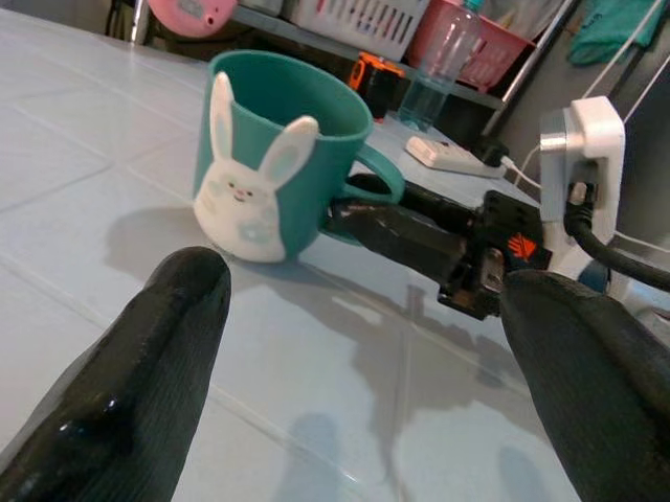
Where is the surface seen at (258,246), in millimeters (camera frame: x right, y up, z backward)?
(-44, 3, -228)

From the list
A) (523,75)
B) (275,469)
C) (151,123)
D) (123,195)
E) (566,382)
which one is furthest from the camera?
(523,75)

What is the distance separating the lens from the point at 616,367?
65 mm

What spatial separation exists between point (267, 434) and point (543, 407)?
11.0 centimetres

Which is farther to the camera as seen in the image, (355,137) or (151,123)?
(151,123)

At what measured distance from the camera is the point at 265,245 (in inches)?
8.97

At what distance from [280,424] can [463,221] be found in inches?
5.65

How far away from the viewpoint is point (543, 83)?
95.6 cm

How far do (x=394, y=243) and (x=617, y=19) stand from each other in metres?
0.934

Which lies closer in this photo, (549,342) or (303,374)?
(549,342)

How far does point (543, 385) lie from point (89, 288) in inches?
7.32

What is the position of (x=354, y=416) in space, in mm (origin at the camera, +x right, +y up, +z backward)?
(6, -71, -182)

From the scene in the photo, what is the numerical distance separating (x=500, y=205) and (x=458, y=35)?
1.890 ft

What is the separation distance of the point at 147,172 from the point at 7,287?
135 mm

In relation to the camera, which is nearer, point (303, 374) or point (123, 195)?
point (303, 374)

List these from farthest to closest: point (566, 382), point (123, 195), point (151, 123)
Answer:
point (151, 123) → point (123, 195) → point (566, 382)

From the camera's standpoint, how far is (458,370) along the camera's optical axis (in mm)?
231

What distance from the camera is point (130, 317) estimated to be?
68 millimetres

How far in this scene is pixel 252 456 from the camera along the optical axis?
0.151 m

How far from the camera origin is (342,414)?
18.0 centimetres

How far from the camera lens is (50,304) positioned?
0.175 metres

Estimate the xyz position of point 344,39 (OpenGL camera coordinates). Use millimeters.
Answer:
(8, 344, -687)

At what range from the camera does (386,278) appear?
28.6 centimetres
